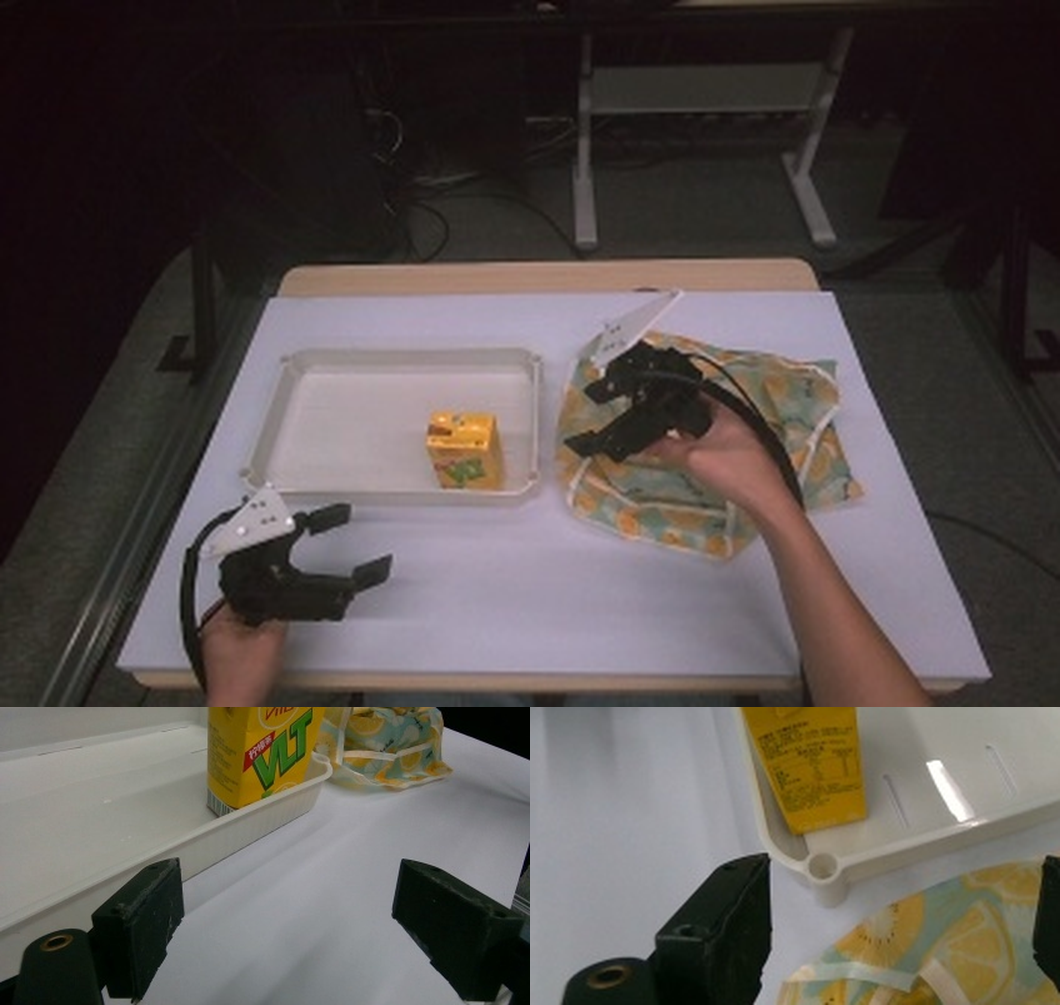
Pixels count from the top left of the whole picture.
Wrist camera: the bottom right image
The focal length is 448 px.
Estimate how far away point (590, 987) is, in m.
0.063
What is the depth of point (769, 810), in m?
0.215
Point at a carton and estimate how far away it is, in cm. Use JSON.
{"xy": [799, 718], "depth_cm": 16.7}
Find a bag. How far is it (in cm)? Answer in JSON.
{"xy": [981, 952], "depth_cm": 14.5}
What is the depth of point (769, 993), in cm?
20.9
